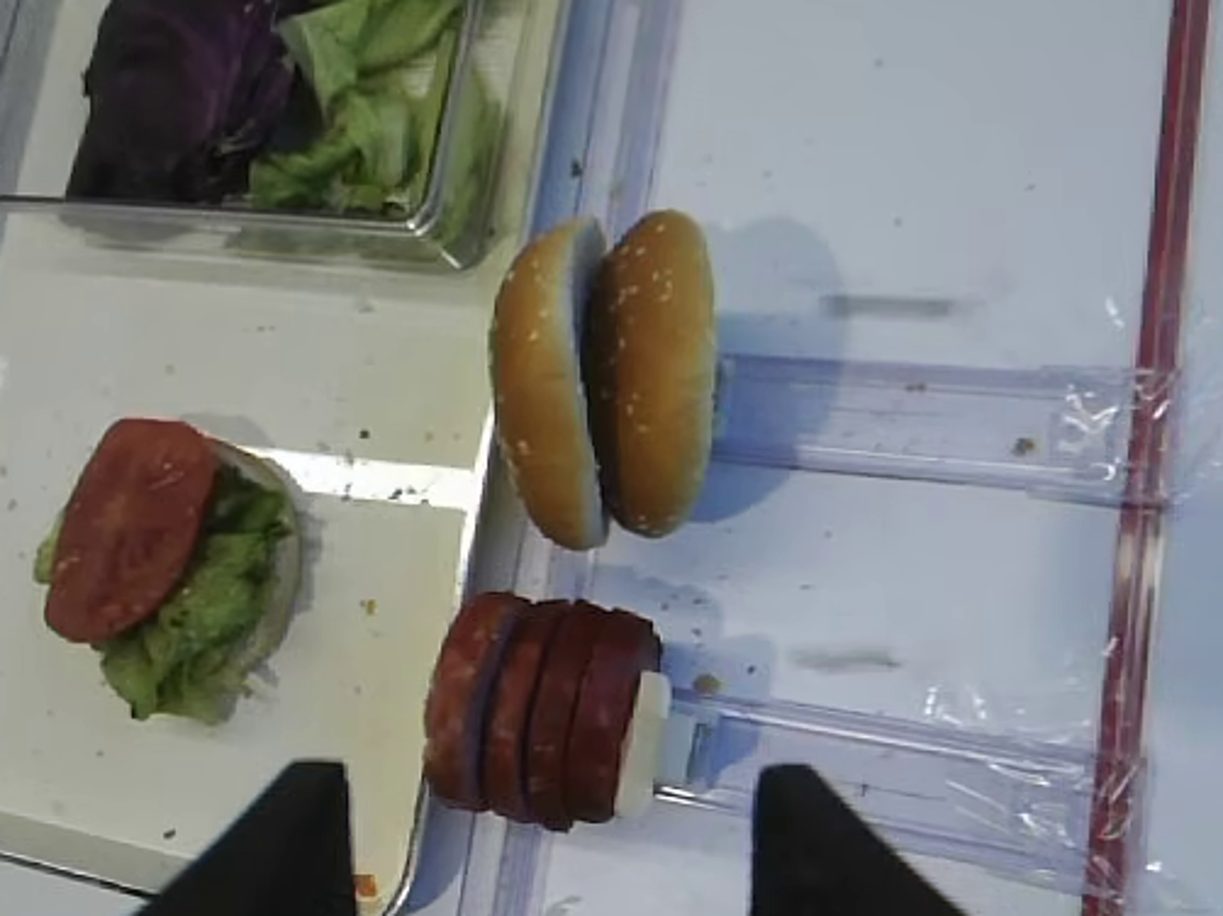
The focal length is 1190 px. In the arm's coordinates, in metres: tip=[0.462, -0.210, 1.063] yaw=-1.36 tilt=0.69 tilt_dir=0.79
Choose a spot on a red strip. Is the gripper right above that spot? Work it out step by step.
Red strip: pixel (1119, 758)
Where the gripper would land: (898, 785)
Error right in the image: about 0.058 m
Error up in the image: about 0.008 m
Image right, in the arm's axes = (cos(yaw), sin(yaw)) = (cos(-1.36), sin(-1.36)) = (0.209, -0.978)
Image up, in the arm's axes = (-sin(yaw), cos(yaw)) = (0.978, 0.209)
Move = error right * image right + error up * image up = 0.058 * (0.209, -0.978) + 0.008 * (0.978, 0.209) = (0.020, -0.055) m
Target = tip + move = (0.462, -0.210) + (0.020, -0.055) = (0.482, -0.265) m
Distance to move = sqrt(0.020^2 + (-0.055)^2) = 0.059 m
Lined up (within 0.02 m)? 0.059 >= 0.02, so no
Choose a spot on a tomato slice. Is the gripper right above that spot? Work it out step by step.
Tomato slice: pixel (144, 488)
Where the gripper would land: (898, 785)
Error right in the image: about -0.239 m
Error up in the image: about 0.096 m
Image right, in the arm's axes = (cos(yaw), sin(yaw)) = (cos(-1.36), sin(-1.36)) = (0.209, -0.978)
Image up, in the arm's axes = (-sin(yaw), cos(yaw)) = (0.978, 0.209)
Move = error right * image right + error up * image up = -0.239 * (0.209, -0.978) + 0.096 * (0.978, 0.209) = (0.044, 0.254) m
Target = tip + move = (0.462, -0.210) + (0.044, 0.254) = (0.506, 0.044) m
Distance to move = sqrt(0.044^2 + 0.254^2) = 0.258 m
Lined up (within 0.02 m)? 0.258 >= 0.02, so no
